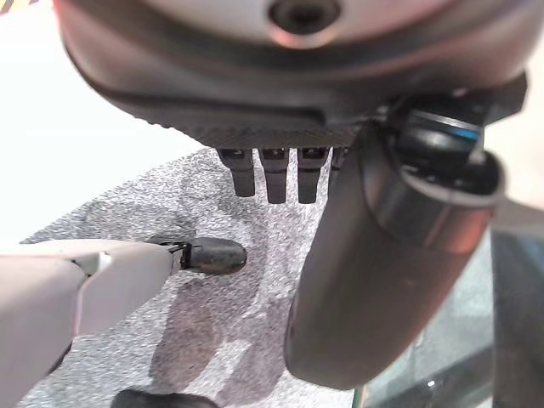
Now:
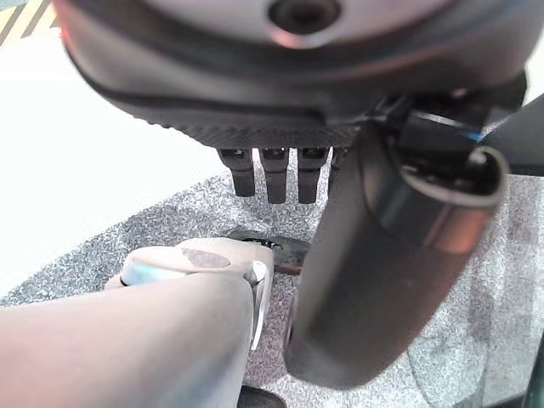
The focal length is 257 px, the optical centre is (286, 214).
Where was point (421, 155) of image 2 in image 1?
on the gripper
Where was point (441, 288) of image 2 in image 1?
on the gripper
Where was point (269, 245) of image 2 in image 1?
[187, 247]
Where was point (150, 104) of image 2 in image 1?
on the gripper
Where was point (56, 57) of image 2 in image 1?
out of view
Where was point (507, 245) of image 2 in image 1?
hidden
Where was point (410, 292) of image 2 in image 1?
on the gripper
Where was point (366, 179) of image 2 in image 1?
on the gripper
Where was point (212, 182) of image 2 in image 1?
[124, 188]
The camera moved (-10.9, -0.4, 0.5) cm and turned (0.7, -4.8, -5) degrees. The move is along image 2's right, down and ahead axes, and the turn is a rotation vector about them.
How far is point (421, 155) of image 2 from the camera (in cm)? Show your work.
In image 1: it moves with the camera, so can't triangulate
Depth ≈ 5.5 cm
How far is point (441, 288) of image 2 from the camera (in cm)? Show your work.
In image 1: it moves with the camera, so can't triangulate
Depth ≈ 6.2 cm
